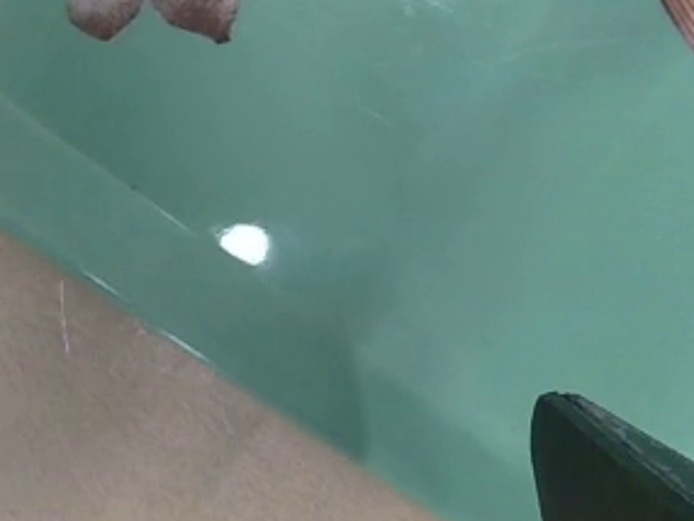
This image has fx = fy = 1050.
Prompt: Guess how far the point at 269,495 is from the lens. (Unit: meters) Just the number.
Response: 0.198

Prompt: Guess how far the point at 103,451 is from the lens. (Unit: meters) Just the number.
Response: 0.184

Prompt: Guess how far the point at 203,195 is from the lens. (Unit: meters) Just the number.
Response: 0.168

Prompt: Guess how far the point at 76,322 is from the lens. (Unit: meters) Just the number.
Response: 0.172

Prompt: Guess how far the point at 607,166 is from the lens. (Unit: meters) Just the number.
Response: 0.183

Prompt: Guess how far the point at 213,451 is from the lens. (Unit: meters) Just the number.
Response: 0.190

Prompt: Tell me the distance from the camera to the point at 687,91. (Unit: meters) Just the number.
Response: 0.180

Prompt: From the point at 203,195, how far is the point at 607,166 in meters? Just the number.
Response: 0.070

